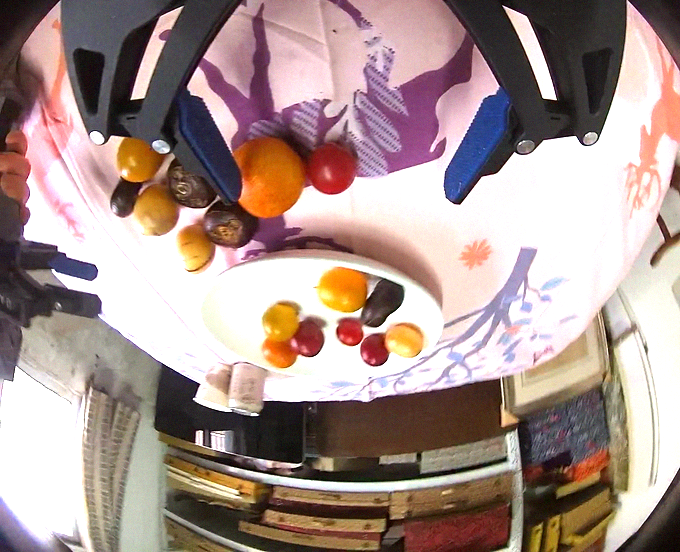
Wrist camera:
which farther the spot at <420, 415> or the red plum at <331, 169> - The spot at <420, 415>
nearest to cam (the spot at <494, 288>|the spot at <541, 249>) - The spot at <541, 249>
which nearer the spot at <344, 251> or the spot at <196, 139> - The spot at <196, 139>
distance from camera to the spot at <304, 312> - 27.7 centimetres
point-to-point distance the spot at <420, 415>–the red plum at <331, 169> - 110.1 centimetres
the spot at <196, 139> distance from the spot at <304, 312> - 22.7 centimetres
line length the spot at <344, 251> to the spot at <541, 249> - 19.3 centimetres
